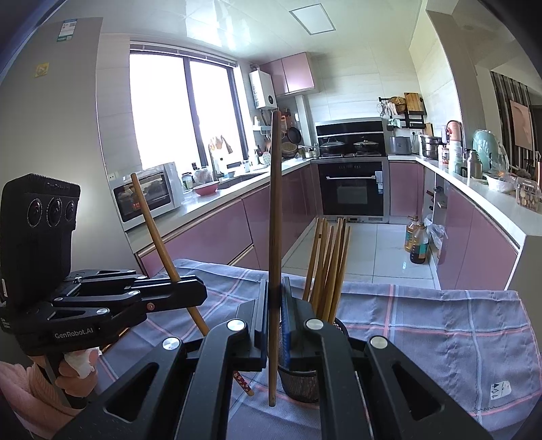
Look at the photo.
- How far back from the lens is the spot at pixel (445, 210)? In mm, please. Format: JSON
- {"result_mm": 1153}
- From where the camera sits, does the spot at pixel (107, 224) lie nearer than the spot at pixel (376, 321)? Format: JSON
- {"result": false}
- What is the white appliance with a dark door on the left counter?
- It looks like a microwave or toaster oven.
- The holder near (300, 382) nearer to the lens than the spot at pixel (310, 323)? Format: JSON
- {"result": false}
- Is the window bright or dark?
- Very bright, washed out
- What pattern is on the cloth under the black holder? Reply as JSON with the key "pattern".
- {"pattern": "striped"}
